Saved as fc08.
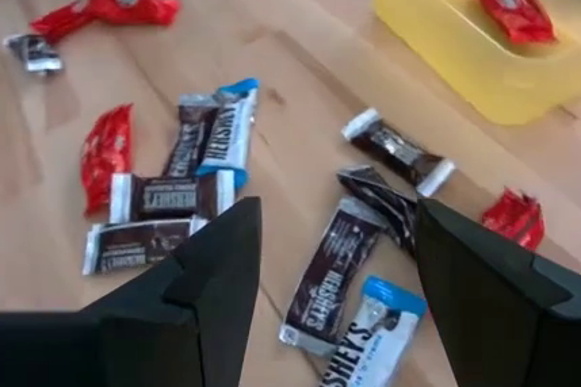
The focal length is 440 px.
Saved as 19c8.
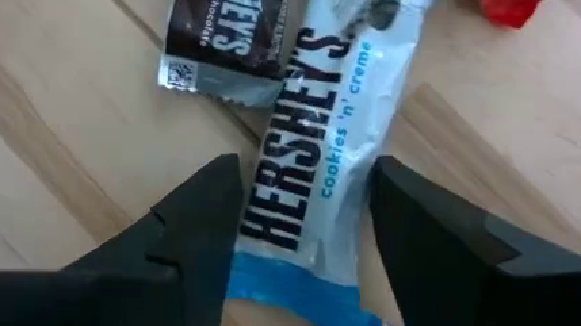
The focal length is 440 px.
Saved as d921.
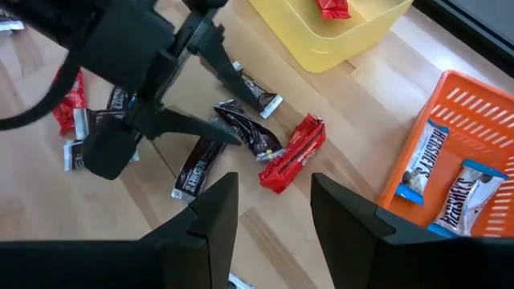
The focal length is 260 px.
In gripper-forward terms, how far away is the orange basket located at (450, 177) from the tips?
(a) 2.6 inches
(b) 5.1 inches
(b) 5.1 inches
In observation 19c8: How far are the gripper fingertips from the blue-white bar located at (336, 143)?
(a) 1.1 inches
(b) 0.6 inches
(b) 0.6 inches
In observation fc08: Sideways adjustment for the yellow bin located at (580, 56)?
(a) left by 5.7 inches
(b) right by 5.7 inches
(b) right by 5.7 inches
